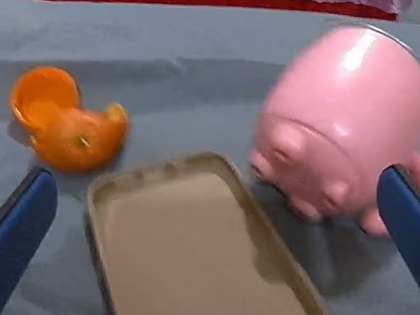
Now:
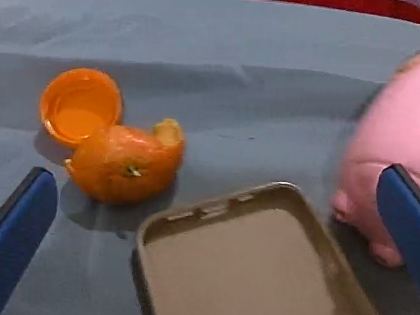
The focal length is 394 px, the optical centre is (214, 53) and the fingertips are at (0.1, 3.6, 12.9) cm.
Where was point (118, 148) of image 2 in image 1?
[72, 126]
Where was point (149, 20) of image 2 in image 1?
[107, 27]
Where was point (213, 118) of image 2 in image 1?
[158, 104]
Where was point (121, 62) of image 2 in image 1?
[78, 61]
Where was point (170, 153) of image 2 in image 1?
[116, 129]
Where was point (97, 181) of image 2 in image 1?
[55, 154]
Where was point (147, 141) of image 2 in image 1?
[97, 120]
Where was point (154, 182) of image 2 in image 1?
[102, 153]
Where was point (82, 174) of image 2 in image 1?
[44, 148]
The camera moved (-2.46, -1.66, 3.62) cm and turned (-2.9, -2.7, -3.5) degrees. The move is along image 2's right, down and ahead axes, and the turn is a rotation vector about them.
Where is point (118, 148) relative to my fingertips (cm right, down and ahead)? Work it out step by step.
Same point in image 1: (72, 126)
Lens distortion: large, but it has little effect on this depth
Without the rotation = (72, 126) rotated by (2.9, 2.7, 3.5) degrees = (90, 97)
Disparity in y = 97 - 148 = -51 px
Pixels from centre = 97 - 53 = 44 px
Depth = (focal length · move down - pixels from centre · move ahead) / disparity = (394 · (-1.66) - 44 · 3.62) / (-51) = (-654.04 - 159.28) / (-51) = -813.32 / (-51) = 15.9 cm
Right of the camera ≈ -4.0 cm
Down from the camera ≈ 4.0 cm
Offset = (right, down, depth) - fingertips = (-4.0, 4.0, 15.9) - (0.1, 3.6, 12.9) = (-4.1, 0.4, 3.0) cm
Would the fingertips close on that exact spot? no
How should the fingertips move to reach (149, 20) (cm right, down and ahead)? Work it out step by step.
Same point in image 1: (107, 27)
Lens distortion: too large to triangulate
Estimated depth ≈ 25.3 cm
Right of the camera = (x - centre x) · depth / focal length = (149 - 214) · 25.3 / 394 = -4.2 cm
Down from the camera = (y - centre y) · depth / focal length = (20 - 53) · 25.3 / 394 = -2.1 cm
Offset = (right, down, depth) - fingertips = (-4.2, -2.1, 25.3) - (0.1, 3.6, 12.9) = (-4.3, -5.7, 12.4) cm
Would the fingertips close on that exact spot? no
